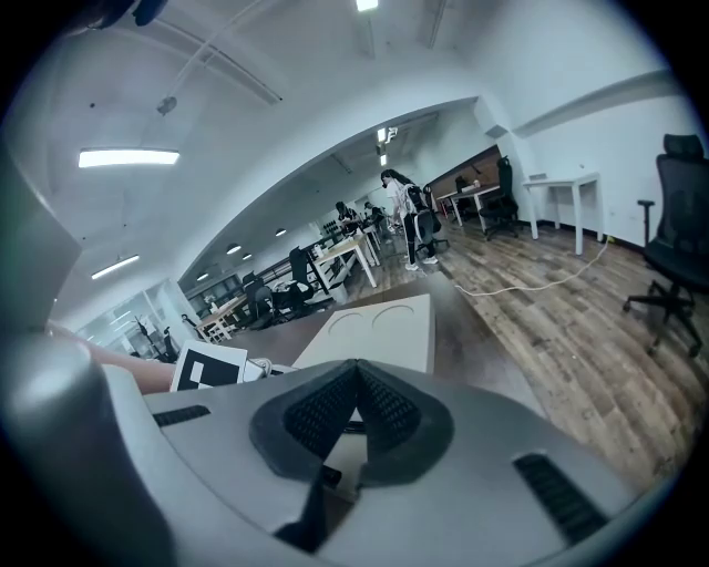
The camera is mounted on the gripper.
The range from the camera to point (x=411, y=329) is twenty-four centimetres.
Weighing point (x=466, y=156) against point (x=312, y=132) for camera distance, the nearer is point (x=312, y=132).
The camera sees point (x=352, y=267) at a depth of four hundred twenty-three centimetres.
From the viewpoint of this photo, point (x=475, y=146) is two hundred twenty-six centimetres away.
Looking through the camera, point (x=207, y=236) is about two hundred seventy-six centimetres away.
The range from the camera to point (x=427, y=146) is three hundred ninety-seven centimetres.
